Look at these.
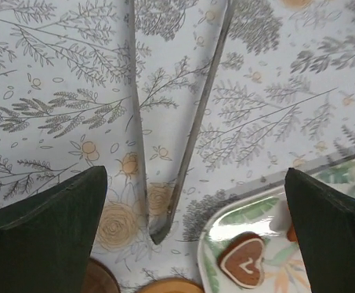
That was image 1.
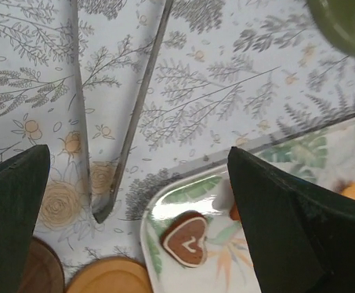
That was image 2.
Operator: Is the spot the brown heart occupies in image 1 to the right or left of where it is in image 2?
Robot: right
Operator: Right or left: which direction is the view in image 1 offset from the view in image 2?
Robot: left
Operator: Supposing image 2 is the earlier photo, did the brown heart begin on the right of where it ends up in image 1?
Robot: no
